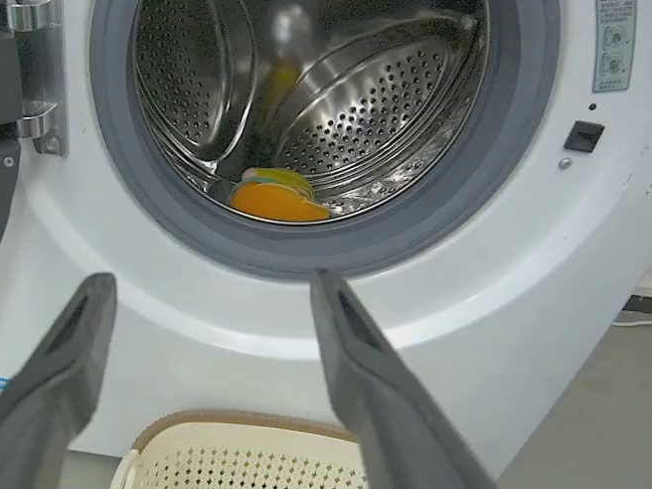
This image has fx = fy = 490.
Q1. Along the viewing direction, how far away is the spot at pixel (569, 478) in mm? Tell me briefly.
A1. The range from the camera to the spot at pixel (569, 478) is 756 millimetres.

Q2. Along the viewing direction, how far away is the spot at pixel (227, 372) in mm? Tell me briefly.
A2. The range from the camera to the spot at pixel (227, 372) is 481 millimetres.

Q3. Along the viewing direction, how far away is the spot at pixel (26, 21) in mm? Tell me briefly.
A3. The range from the camera to the spot at pixel (26, 21) is 294 millimetres.

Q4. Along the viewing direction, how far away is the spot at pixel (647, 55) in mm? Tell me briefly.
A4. The range from the camera to the spot at pixel (647, 55) is 381 millimetres.

